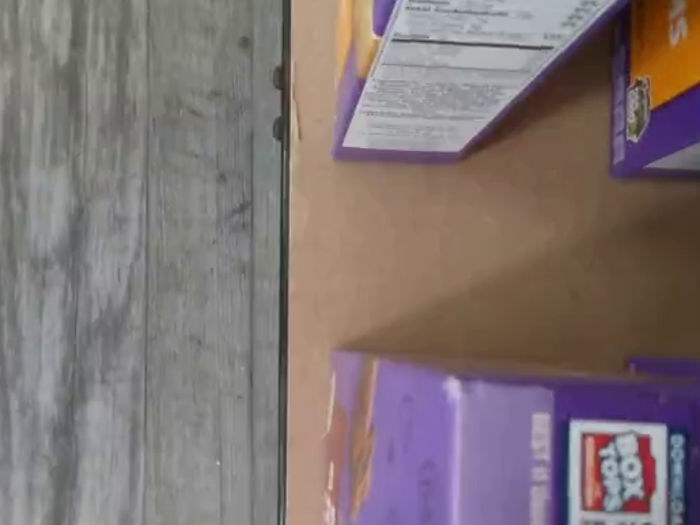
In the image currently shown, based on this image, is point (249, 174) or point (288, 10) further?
point (249, 174)

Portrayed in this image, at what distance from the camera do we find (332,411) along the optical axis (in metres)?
0.265

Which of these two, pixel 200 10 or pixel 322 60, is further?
pixel 200 10

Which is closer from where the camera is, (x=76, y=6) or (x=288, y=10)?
(x=288, y=10)

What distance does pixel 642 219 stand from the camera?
316 mm

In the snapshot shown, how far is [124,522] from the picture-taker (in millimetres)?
356

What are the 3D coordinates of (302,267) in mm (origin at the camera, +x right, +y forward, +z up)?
(-18, 306, -2)

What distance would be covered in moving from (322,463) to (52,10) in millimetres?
235

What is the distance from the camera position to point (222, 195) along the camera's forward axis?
14.68 inches

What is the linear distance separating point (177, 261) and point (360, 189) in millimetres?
105

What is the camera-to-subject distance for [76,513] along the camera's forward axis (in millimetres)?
354

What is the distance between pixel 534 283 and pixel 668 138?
0.071 m

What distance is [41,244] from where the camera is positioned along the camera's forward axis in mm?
363

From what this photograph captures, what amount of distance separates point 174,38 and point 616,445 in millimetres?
320

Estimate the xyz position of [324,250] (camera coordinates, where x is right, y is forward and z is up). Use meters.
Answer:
(-0.010, 0.306, 0.004)

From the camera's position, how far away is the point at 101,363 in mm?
361

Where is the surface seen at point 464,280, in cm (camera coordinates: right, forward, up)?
(4.3, 30.9, -0.7)

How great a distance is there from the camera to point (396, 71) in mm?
204

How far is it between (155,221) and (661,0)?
0.221 meters

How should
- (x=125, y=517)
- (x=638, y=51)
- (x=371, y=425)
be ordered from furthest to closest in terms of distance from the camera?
(x=125, y=517), (x=638, y=51), (x=371, y=425)

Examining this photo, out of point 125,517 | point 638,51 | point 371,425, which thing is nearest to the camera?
point 371,425

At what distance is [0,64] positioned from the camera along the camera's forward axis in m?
0.367

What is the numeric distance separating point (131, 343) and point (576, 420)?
28.9 centimetres
